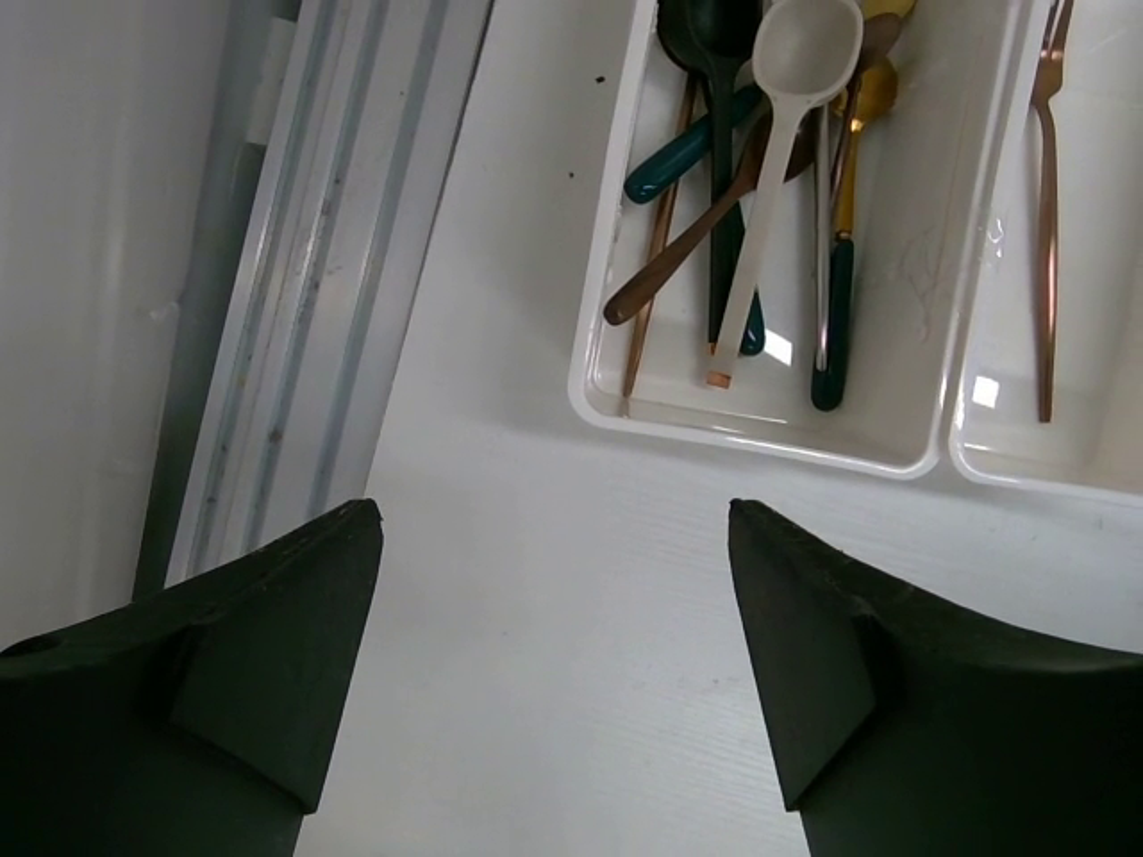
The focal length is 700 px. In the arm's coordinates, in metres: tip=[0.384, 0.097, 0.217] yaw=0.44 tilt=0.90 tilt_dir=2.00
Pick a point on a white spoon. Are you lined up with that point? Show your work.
White spoon: pixel (808, 45)
Spot straight below the gripper: (560, 476)
Offset right in the image: about 0.113 m
Offset up in the image: about 0.192 m
Image right, in the arm's axes = (cos(yaw), sin(yaw)) = (cos(0.44), sin(0.44)) = (0.905, 0.426)
Image up, in the arm's axes = (-sin(yaw), cos(yaw)) = (-0.426, 0.905)
Move = offset right * image right + offset up * image up = 0.113 * (0.905, 0.426) + 0.192 * (-0.426, 0.905) = (0.020, 0.222) m
Target = tip + move = (0.384, 0.097) + (0.020, 0.222) = (0.404, 0.319) m
Length of the move = sqrt(0.020^2 + 0.222^2) = 0.223 m
Lined up (within 0.02 m)? 0.223 >= 0.02, so no
